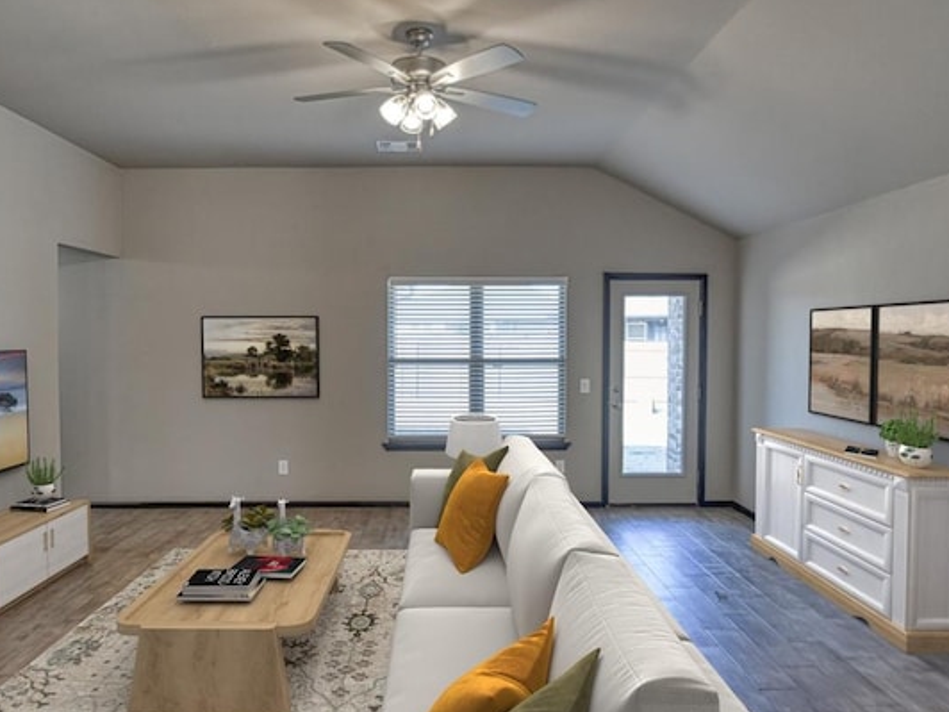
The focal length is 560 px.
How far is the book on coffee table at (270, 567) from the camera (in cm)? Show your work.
Opposite edges: (234, 565), (302, 569)
Actual size ≈ 33.1 cm
Size in pixels = √((302 - 234)² + (569 - 565)²) = 68 px
Depth = focal length · actual size / size in pixels = 560 · 33.1 / 68 = 272.6 cm
